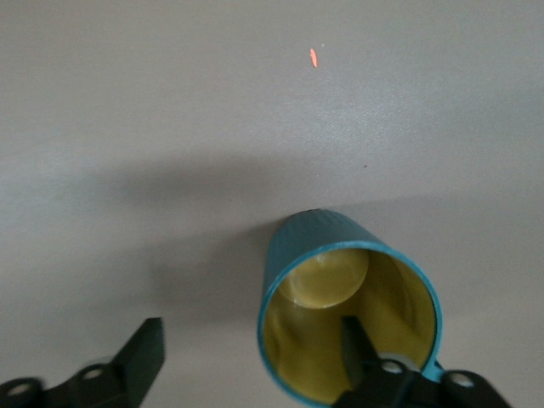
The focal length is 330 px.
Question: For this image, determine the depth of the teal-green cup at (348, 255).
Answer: Approx. 220 mm.

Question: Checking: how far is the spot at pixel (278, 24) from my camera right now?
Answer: Approx. 206 mm.

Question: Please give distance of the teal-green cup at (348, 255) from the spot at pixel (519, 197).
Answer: Approx. 125 mm.

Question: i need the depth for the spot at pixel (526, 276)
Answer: Approx. 232 mm.

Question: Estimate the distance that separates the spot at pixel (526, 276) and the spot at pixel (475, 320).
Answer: Approx. 47 mm.

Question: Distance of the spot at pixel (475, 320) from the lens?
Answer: Approx. 236 mm.

